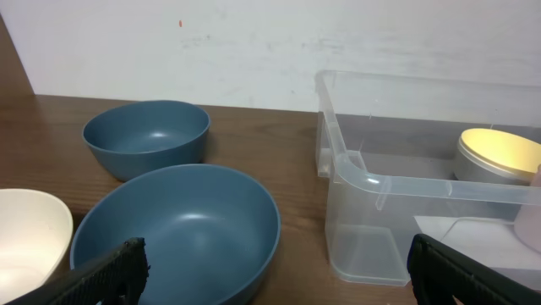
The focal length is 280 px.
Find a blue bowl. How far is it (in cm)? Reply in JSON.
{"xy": [145, 136], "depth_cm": 46.1}
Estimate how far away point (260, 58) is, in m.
0.555
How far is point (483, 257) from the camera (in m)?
0.230
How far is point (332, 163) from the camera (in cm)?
21.5
